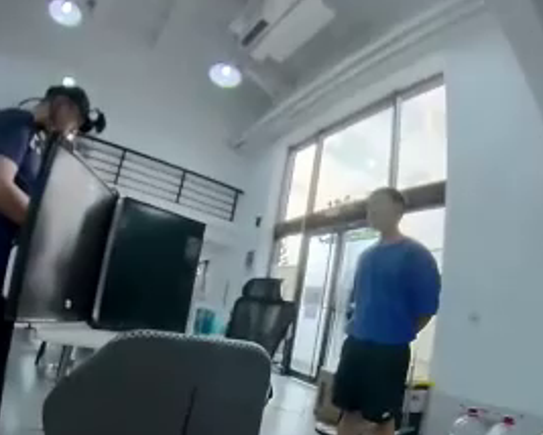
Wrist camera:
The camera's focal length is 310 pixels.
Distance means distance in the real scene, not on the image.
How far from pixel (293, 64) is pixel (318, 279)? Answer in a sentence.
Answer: The direct distance between pixel (318, 279) and pixel (293, 64) works out to 3.76 metres.
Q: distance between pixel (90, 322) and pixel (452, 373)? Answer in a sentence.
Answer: The estimated distance from pixel (452, 373) to pixel (90, 322) is 2.72 metres.
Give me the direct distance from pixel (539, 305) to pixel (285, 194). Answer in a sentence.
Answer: Between pixel (539, 305) and pixel (285, 194), the distance is 4.49 metres.
